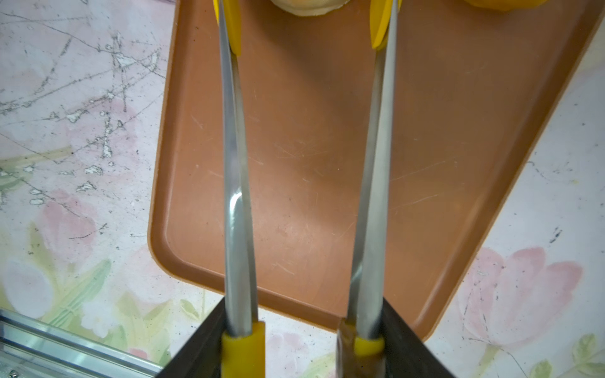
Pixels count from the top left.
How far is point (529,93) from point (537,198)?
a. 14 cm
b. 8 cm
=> b. 8 cm
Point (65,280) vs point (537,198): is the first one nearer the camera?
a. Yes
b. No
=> b. No
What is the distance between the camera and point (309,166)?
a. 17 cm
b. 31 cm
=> a. 17 cm
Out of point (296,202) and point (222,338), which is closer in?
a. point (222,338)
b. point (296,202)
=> a. point (222,338)
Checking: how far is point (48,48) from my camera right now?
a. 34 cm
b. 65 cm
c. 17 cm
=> c. 17 cm
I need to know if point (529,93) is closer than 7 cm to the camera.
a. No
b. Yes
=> a. No
